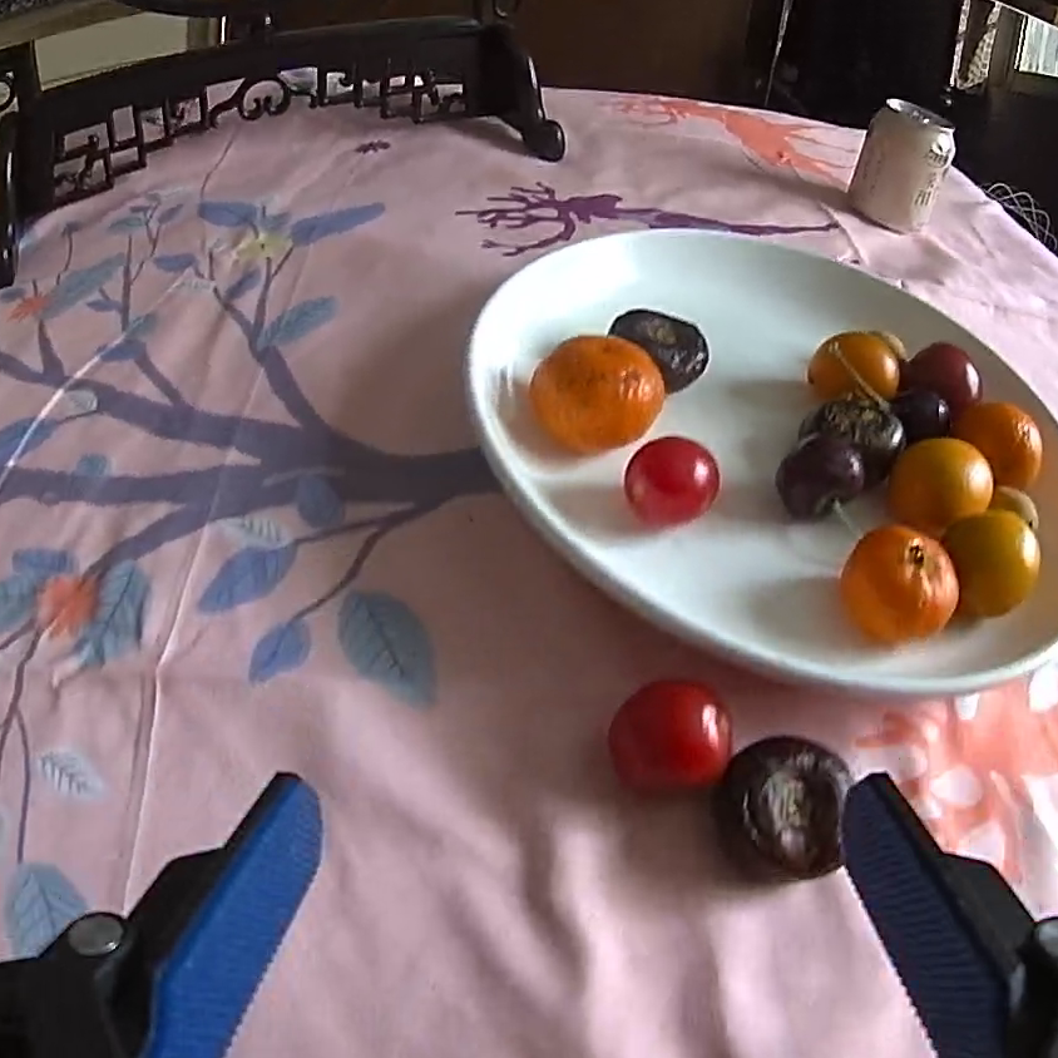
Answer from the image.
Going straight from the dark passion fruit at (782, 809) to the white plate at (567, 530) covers 9 cm.
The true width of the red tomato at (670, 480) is 3 cm.
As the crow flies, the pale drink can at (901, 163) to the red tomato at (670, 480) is 38 cm.
